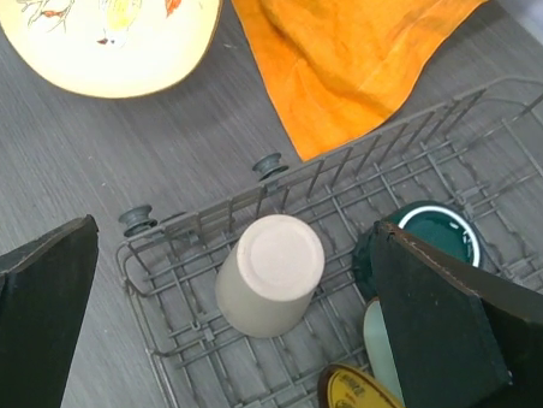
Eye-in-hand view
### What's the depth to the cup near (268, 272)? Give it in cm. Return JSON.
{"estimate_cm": 31.8}

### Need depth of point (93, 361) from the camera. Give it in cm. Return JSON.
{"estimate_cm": 41.9}

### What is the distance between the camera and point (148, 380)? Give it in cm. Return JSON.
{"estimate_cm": 41.9}

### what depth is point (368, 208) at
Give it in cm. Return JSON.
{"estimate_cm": 49.0}

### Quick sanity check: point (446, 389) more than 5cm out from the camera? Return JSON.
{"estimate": true}

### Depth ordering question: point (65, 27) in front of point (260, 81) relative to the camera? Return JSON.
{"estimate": true}

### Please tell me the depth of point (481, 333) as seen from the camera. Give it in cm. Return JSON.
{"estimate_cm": 8.5}

